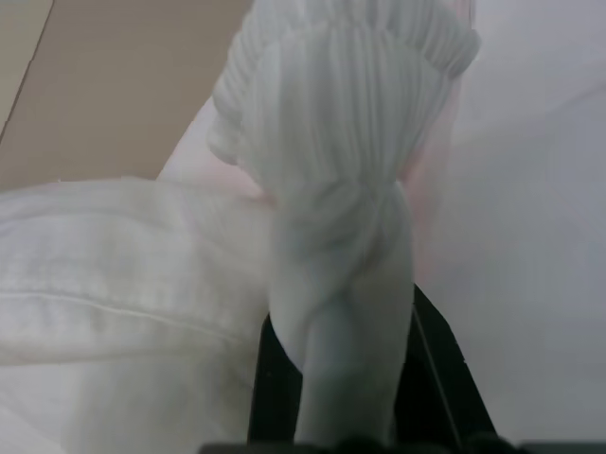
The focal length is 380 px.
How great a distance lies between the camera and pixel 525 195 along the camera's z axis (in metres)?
0.129

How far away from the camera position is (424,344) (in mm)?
65

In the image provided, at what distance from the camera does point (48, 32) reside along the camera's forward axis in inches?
9.45

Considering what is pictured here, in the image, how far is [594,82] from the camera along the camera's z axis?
13.7 centimetres

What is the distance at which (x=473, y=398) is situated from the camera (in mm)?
59

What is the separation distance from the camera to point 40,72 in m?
0.227

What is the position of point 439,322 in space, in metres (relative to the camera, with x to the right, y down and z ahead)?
(0.027, 0.019, 0.072)

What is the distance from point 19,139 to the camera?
20.8 centimetres

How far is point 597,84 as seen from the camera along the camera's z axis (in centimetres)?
13.7

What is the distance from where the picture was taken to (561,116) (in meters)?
0.136
